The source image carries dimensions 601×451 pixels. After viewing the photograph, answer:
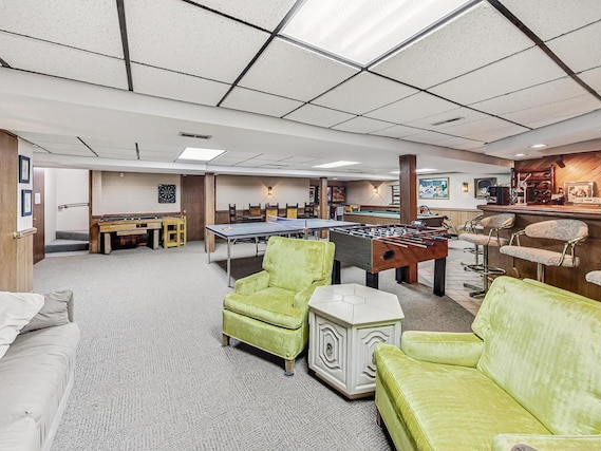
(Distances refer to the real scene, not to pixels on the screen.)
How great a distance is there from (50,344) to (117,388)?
0.62m

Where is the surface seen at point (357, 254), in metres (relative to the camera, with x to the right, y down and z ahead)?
(0.68, 0.34, 3.44)

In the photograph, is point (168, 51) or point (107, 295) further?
point (107, 295)

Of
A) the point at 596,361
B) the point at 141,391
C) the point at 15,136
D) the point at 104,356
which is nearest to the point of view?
the point at 596,361

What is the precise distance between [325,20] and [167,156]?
17.1 feet

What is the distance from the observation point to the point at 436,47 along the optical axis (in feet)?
5.92

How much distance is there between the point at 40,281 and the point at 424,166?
7948 millimetres

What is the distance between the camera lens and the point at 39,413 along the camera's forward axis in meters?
1.22

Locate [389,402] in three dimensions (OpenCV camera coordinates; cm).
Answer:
(47, 95, 154)

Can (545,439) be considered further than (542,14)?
No

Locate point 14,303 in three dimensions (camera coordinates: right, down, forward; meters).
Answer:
(-1.86, 0.51, 1.73)

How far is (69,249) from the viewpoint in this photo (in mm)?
7251

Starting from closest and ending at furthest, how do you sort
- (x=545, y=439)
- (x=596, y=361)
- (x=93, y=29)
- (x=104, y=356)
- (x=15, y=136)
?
(x=545, y=439) → (x=596, y=361) → (x=93, y=29) → (x=104, y=356) → (x=15, y=136)

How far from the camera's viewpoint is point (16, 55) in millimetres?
1757

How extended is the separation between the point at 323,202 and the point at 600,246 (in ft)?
25.5

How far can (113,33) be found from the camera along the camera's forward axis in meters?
1.55

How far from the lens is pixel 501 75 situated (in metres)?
2.23

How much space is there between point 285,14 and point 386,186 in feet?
41.9

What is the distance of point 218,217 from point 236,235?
558 centimetres

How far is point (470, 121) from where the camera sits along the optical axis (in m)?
3.56

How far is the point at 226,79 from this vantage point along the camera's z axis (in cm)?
221

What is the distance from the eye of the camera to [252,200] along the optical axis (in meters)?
10.8

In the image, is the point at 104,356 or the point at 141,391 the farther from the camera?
the point at 104,356
